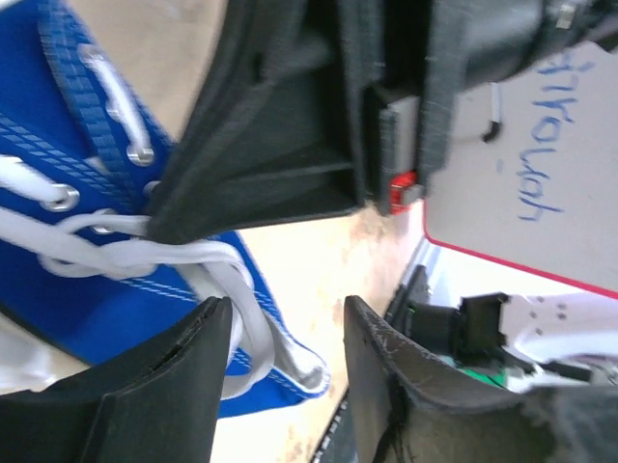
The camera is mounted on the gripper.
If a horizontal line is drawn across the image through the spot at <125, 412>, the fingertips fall above it.
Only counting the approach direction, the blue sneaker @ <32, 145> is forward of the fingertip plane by 2.1 cm.
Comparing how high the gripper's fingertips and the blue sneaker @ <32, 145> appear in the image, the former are lower.
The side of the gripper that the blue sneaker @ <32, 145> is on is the left.
